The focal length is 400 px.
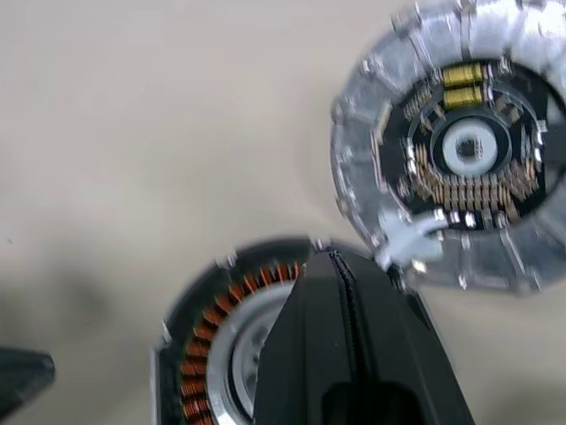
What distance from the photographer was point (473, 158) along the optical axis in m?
0.127

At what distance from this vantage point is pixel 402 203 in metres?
0.138

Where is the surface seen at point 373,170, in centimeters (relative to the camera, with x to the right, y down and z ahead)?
(3.2, -1.5, 14.2)

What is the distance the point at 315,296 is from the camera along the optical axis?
7.3 centimetres

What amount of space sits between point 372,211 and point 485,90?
0.053 metres

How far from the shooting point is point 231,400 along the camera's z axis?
122mm

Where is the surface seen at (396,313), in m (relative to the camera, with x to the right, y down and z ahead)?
(0.019, 0.017, 0.067)

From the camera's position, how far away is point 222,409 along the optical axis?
0.121 metres

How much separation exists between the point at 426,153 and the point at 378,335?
8.8 centimetres

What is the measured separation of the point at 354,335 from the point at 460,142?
8.9 cm

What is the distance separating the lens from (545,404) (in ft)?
0.449

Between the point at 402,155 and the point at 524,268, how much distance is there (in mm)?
52

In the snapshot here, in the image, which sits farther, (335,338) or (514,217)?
(514,217)

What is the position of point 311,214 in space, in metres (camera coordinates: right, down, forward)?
(0.014, 0.001, 0.191)

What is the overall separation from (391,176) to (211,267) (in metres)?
0.072

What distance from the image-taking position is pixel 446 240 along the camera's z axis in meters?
0.131

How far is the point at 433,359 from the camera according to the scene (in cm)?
6.1

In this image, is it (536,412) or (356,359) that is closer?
(356,359)

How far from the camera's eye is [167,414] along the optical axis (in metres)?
0.117

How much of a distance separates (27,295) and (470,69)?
194mm

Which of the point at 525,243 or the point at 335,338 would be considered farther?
the point at 525,243
